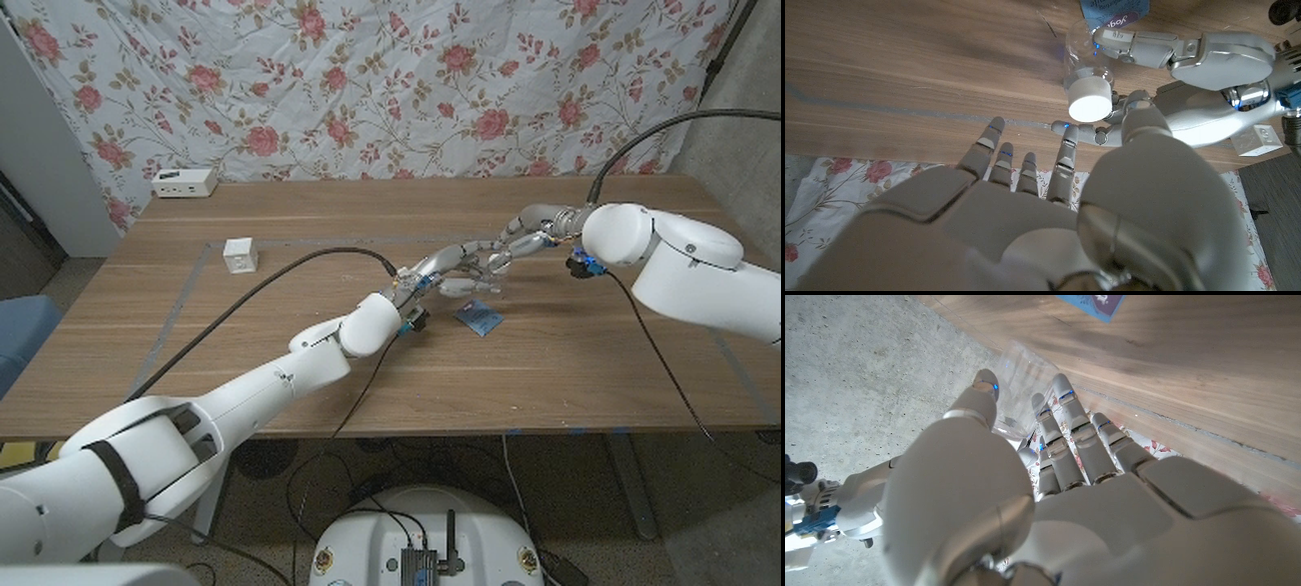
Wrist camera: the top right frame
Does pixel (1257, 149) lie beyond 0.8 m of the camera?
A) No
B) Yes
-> A) No
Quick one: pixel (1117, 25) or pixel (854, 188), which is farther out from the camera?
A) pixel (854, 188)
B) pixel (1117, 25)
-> A) pixel (854, 188)
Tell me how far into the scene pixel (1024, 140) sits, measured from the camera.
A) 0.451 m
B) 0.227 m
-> A) 0.451 m
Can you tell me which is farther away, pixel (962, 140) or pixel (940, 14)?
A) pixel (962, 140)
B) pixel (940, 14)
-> A) pixel (962, 140)
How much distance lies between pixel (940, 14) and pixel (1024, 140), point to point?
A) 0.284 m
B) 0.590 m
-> A) 0.284 m
